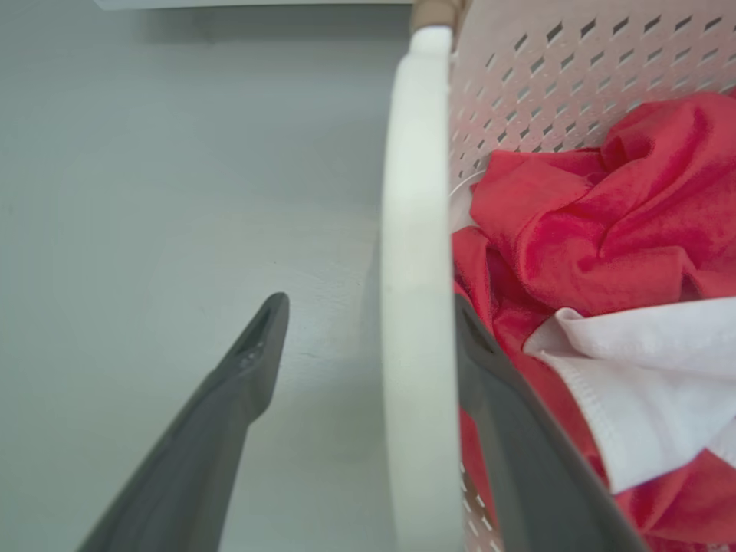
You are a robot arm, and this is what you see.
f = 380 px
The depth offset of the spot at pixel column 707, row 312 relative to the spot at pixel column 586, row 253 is -0.9 inches.
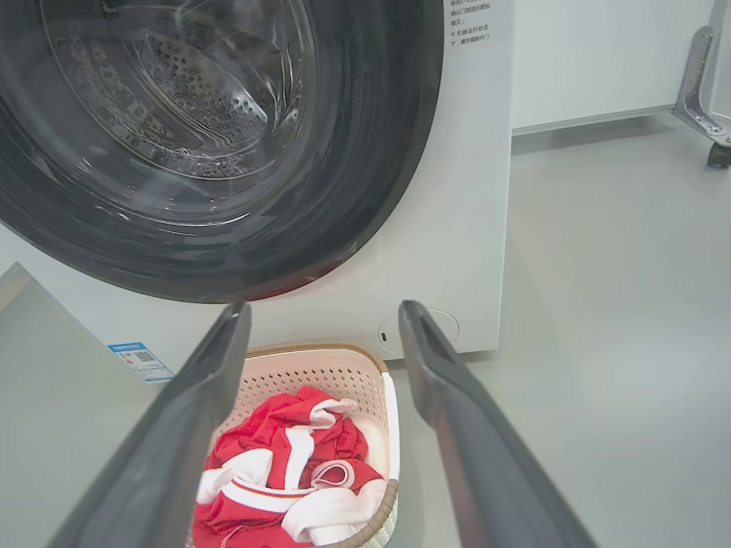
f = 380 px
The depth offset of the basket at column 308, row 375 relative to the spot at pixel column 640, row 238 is -10.6 inches.
